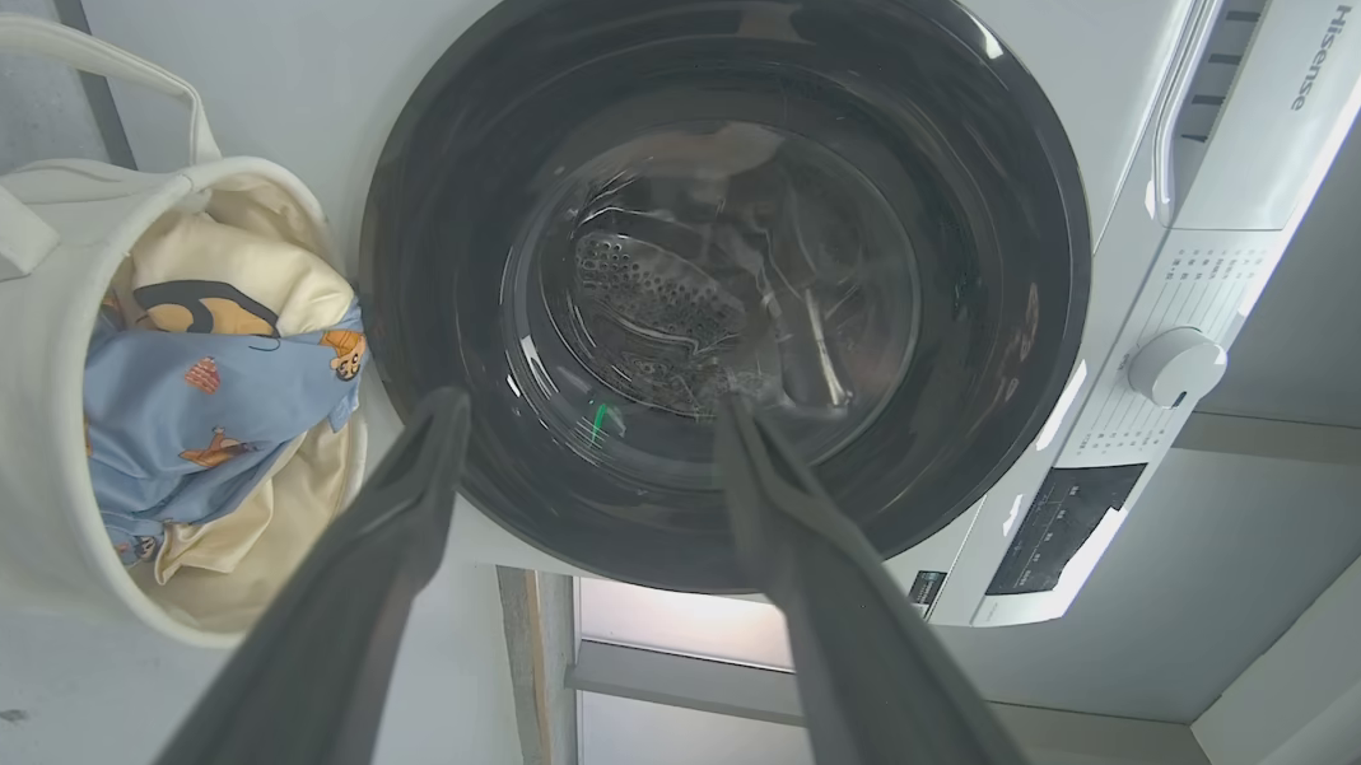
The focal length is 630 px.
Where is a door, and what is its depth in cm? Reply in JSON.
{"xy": [434, 214], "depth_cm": 43.1}
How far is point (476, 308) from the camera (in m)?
0.48
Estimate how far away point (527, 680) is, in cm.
182.6
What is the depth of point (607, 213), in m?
0.47
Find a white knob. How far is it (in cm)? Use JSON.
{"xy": [1175, 368], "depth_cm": 42.5}
